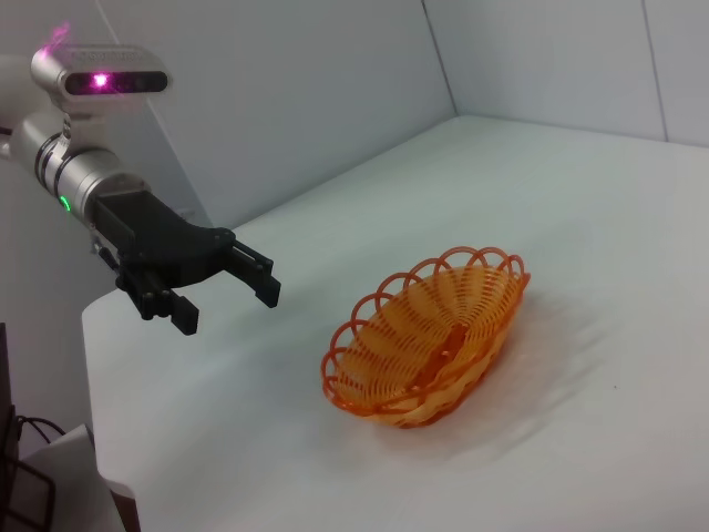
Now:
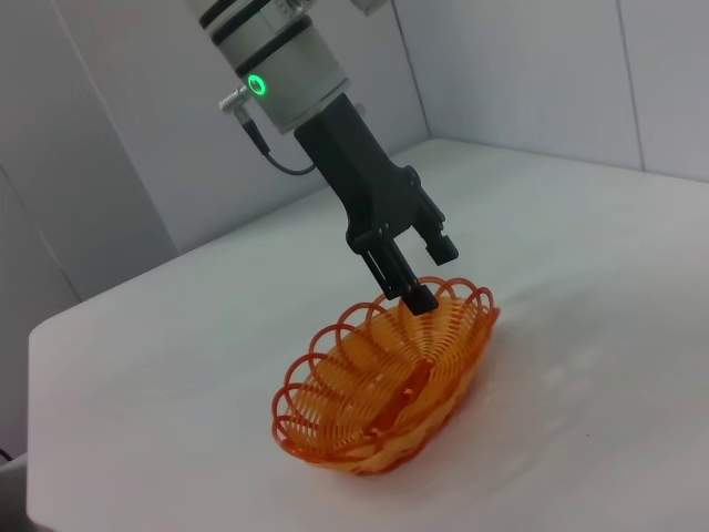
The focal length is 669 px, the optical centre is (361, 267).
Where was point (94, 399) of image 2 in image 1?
[151, 369]
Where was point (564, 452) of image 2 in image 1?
[592, 402]
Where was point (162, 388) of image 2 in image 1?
[213, 357]
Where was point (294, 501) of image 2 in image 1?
[344, 451]
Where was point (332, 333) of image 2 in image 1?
[372, 301]
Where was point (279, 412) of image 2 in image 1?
[328, 373]
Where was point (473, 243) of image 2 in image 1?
[501, 215]
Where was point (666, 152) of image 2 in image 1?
[688, 122]
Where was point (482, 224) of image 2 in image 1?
[510, 197]
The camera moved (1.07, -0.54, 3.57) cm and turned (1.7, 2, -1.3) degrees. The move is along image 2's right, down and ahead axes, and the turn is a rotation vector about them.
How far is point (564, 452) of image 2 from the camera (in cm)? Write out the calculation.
In image 1: (592, 402)
Lens distortion: small
With the camera's turn undone = (592, 402) rotated by (-1.7, -2, 1.3) degrees = (564, 426)
Shift in y = 426 − 452 = -26 px
Pixels from centre = 426 − 267 = 159 px
Depth = (focal length × move down − pixels from centre × move ahead) / shift = (669 × (-0.54) − 159 × 3.57) / (-26) = (-361.26 − 567.63) / (-26) = -928.89 / (-26) = 35.7 cm
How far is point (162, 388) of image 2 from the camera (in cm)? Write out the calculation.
In image 1: (213, 357)
Lens distortion: small
With the camera's turn undone = (213, 357) rotated by (-1.7, -2, 1.3) degrees = (185, 374)
Shift in x = 185 − 162 = 23 px
Pixels from centre = 185 − 361 = -176 px
Depth = (focal length × move right − pixels from centre × move ahead) / shift = (669 × 1.07 − (-176) × 3.57) / 23 = (715.83 − (-628.32)) / 23 = 1344.15 / 23 = 58.4 cm
